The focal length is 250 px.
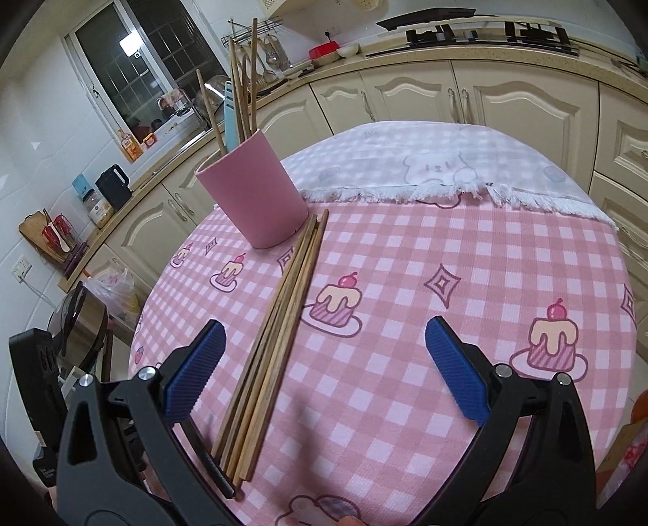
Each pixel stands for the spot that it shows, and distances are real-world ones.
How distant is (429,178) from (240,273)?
226 mm

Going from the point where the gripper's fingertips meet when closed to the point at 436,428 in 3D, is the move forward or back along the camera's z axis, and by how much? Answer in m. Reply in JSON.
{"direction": "back", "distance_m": 0.032}

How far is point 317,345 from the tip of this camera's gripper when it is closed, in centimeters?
4.9

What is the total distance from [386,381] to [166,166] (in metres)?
1.196

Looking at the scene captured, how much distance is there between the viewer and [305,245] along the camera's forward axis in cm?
23.9

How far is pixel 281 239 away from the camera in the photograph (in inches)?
10.55

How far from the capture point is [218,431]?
0.446 feet

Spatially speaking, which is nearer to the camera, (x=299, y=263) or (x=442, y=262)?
(x=442, y=262)

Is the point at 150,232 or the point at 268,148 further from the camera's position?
the point at 150,232

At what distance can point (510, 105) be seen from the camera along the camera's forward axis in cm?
42.2

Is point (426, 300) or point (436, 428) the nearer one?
point (436, 428)

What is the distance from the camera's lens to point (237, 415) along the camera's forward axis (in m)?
0.142

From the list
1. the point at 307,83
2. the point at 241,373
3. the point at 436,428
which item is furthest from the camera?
the point at 307,83

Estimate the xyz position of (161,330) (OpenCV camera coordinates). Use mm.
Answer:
(-209, 103, 255)

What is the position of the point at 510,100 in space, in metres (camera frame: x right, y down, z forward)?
(0.461, -0.371, 0.411)

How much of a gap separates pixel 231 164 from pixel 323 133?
120.1 cm

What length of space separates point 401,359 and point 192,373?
0.114 meters

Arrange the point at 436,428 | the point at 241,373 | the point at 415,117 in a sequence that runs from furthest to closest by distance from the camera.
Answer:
1. the point at 415,117
2. the point at 241,373
3. the point at 436,428

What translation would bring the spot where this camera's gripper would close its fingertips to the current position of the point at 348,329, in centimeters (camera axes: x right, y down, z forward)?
(1.4, 1.9, 3.7)

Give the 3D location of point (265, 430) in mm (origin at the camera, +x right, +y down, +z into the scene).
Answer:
(-41, 122, 132)

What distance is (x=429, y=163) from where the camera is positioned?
0.815 feet

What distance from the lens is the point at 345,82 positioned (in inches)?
35.09

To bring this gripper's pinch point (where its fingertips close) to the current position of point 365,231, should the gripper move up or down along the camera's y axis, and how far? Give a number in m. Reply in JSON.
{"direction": "up", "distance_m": 0.053}

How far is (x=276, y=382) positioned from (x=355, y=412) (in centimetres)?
6.0

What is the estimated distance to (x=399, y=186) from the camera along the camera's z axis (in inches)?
9.59

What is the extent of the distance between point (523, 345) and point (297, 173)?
36.0 centimetres

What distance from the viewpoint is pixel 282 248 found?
26.3cm
